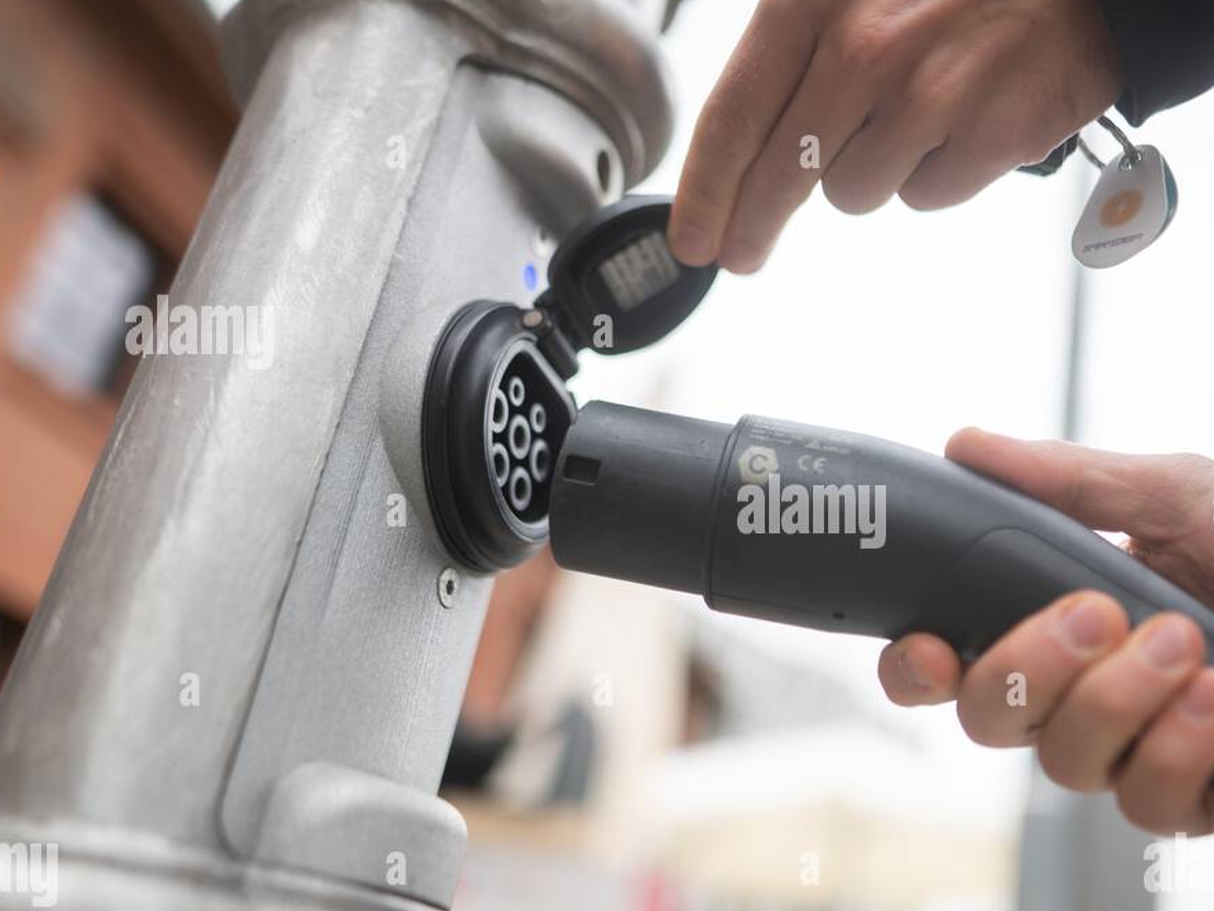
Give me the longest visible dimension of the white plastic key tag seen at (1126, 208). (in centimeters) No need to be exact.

4

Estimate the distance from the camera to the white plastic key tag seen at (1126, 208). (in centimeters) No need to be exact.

41

